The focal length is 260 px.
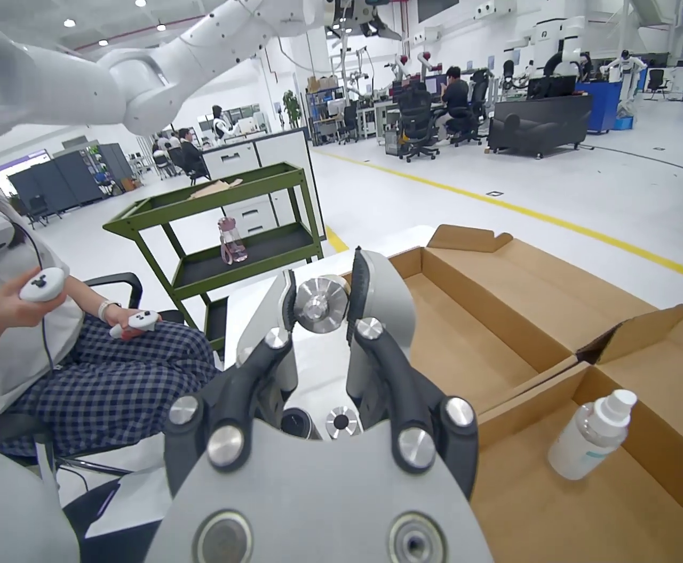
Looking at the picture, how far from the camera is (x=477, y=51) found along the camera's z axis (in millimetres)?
5204

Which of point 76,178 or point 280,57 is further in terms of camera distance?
point 280,57

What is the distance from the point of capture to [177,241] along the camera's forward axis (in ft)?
4.190

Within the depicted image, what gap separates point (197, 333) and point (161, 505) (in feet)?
1.267

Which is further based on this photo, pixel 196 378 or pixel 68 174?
pixel 68 174

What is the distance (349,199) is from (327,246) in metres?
1.092

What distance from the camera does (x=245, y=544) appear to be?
43mm

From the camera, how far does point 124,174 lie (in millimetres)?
5199

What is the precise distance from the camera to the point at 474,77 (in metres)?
3.762

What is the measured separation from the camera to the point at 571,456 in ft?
0.706

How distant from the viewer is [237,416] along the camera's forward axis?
6.3cm

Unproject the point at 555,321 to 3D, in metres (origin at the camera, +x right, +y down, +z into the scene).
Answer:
(0.306, 0.071, 0.327)

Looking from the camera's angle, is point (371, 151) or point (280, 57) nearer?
point (371, 151)

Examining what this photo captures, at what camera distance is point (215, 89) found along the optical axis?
5626 millimetres

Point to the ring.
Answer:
(294, 424)

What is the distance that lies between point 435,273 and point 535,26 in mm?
4356

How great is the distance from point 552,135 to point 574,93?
0.677m

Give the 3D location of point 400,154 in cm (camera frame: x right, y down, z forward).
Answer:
(121.5, -201.9, 443.0)

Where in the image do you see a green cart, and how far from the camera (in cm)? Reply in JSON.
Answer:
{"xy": [223, 234], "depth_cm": 120.5}
